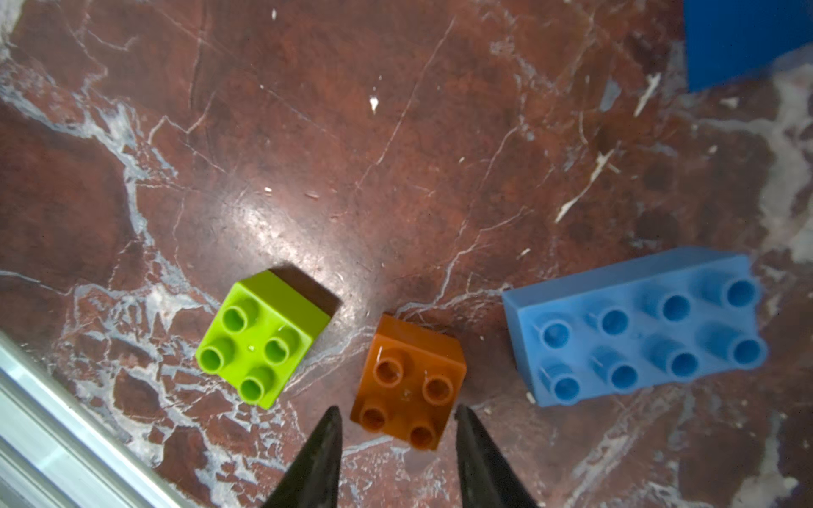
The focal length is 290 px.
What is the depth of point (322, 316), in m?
0.110
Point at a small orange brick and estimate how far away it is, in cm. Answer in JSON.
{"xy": [409, 381], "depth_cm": 9.2}
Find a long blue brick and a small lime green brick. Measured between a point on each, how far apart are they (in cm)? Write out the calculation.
Long blue brick: pixel (633, 325), depth ≈ 8.4 cm
Small lime green brick: pixel (259, 336), depth ≈ 9.6 cm
Difference in the image plane ≈ 11.6 cm
Depth difference = 9.6 - 8.4 = 1.2 cm
Straight-line distance = √(difference in the image plane² + depth difference²) = √(11.6² + 1.2²) = 11.7 cm
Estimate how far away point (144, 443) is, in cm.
13.0
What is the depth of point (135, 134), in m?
0.109
